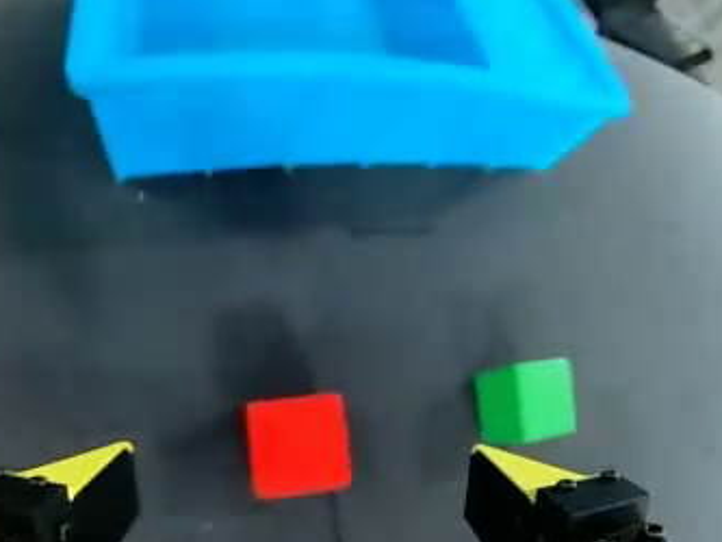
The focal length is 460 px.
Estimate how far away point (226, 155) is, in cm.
17.6
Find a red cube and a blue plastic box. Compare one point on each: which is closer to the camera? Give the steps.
Red cube: pixel (298, 436), depth ≈ 13.4 cm
Blue plastic box: pixel (289, 18), depth ≈ 22.0 cm
Compare the depths: 13.4 < 22.0
Answer: red cube
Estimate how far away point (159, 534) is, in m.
0.140
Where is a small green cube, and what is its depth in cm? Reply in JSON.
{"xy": [525, 402], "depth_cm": 15.3}
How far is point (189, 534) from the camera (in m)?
0.142
